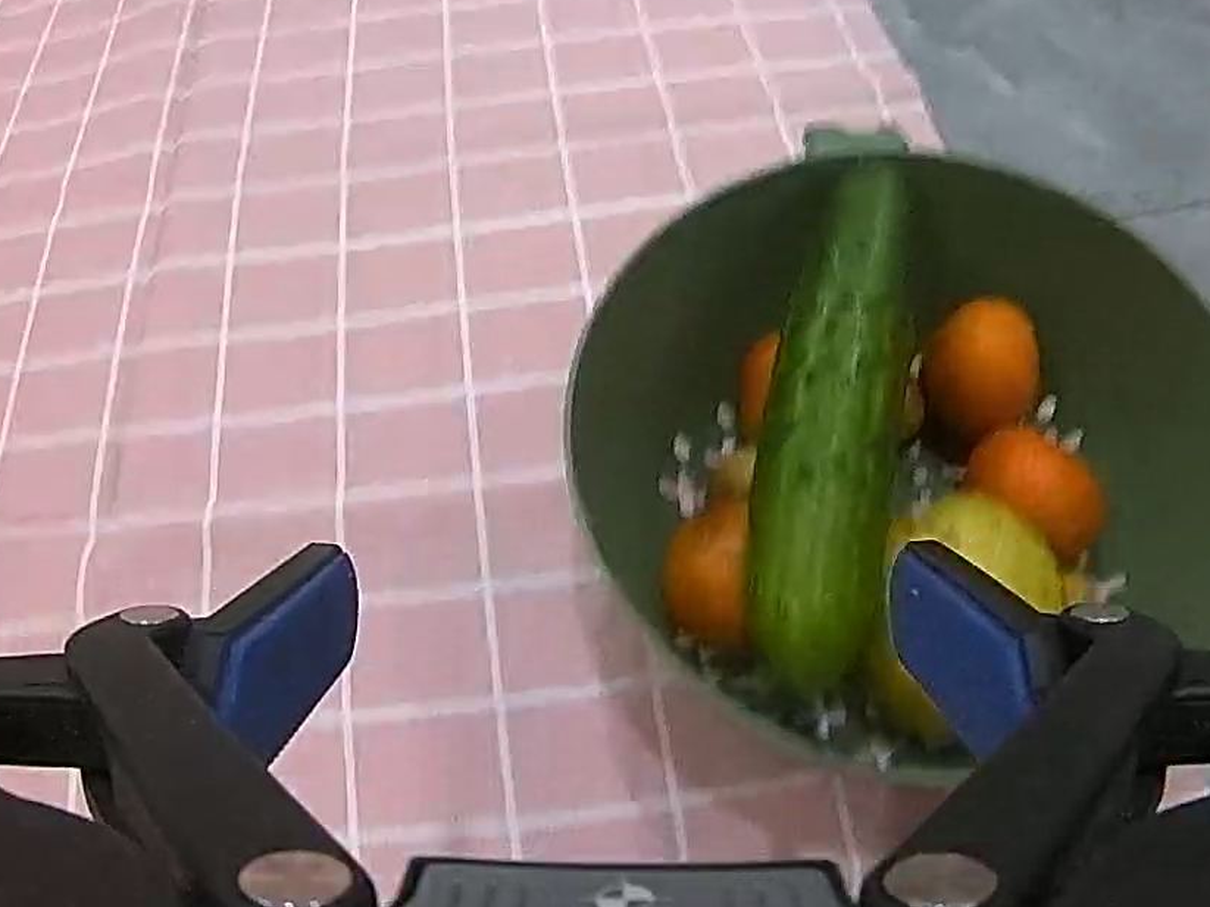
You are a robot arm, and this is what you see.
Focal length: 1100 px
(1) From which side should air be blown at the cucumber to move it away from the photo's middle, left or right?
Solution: left
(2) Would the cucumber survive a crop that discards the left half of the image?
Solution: yes
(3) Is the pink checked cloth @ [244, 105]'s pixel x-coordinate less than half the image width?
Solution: yes
